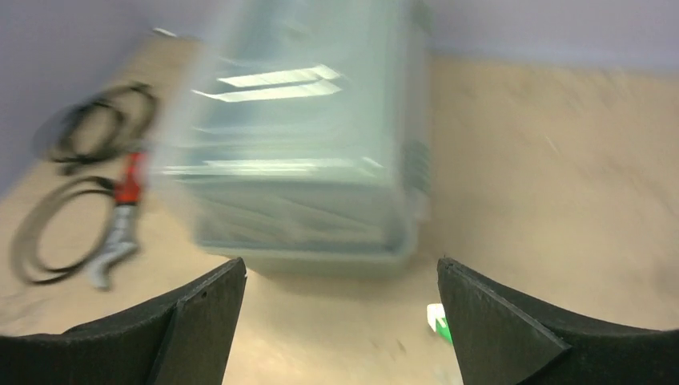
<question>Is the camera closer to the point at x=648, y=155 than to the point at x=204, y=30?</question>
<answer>yes</answer>
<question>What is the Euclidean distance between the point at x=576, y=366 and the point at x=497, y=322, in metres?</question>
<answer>My estimate is 0.030 m.</answer>
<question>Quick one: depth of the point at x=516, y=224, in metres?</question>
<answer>0.400 m or so.</answer>
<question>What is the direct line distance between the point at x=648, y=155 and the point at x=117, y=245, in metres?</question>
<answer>Around 0.694 m.</answer>
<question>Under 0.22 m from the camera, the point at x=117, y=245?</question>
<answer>no</answer>
